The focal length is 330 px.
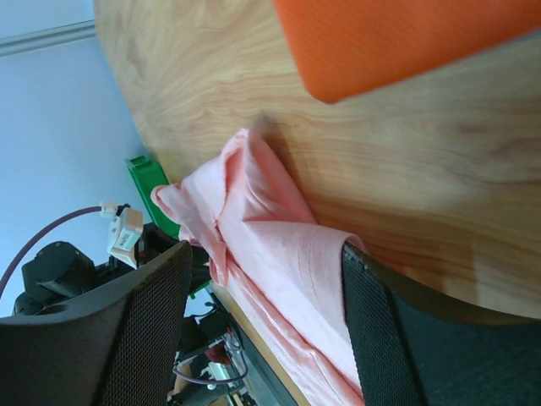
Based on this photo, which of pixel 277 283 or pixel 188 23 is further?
pixel 277 283

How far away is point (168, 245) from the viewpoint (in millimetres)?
486

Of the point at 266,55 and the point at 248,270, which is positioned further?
the point at 248,270

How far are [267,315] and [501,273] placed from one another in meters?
0.308

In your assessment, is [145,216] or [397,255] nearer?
[397,255]

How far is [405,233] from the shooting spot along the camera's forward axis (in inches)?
5.21

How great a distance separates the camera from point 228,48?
0.667ft

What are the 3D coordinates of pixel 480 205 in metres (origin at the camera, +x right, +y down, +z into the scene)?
(0.065, 0.001, 0.098)

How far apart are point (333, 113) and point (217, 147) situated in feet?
0.609

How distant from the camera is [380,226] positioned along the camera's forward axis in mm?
145

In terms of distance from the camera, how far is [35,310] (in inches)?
16.72

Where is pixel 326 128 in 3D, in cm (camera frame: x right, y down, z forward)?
(2.7, -3.4, 15.0)

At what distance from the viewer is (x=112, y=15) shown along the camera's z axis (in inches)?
20.27

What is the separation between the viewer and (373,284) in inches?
3.89

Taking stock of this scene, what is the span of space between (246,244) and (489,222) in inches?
10.91

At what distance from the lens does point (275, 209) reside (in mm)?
196

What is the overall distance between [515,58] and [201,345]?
828 mm

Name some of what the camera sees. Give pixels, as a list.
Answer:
- ridge [278, 261]
